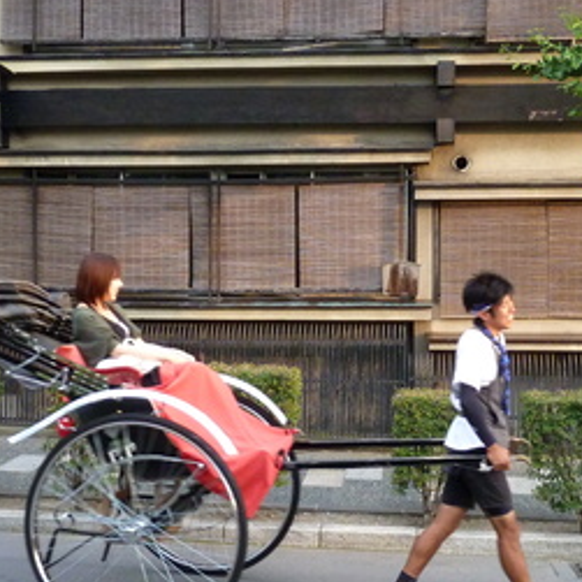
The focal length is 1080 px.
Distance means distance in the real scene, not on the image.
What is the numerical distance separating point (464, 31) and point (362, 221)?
7.82 ft

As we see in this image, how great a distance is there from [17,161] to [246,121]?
107 inches

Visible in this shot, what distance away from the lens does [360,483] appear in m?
9.92

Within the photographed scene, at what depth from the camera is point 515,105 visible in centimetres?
1177

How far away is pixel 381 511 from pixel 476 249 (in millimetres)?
4177

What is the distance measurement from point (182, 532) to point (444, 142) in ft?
18.8

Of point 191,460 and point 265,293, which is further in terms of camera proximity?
point 265,293

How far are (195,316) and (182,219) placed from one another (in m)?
1.13

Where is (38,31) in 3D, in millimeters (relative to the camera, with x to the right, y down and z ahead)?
(-2933, -3019, 12755)

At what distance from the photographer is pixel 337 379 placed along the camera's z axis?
38.9ft

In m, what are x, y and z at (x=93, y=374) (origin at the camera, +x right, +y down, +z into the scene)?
(-1.11, 0.47, 6.12)

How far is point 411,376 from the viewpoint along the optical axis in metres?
11.7

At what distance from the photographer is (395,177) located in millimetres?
11942

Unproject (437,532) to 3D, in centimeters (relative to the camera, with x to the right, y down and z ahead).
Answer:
(80, 132, 585)

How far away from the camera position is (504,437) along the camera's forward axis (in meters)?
5.73

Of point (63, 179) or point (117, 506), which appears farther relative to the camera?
point (63, 179)

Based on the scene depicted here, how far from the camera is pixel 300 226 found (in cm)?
1219

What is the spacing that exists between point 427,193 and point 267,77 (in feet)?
7.48

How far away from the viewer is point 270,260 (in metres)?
12.2

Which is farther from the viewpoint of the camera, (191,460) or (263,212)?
(263,212)

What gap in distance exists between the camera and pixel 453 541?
26.0 feet
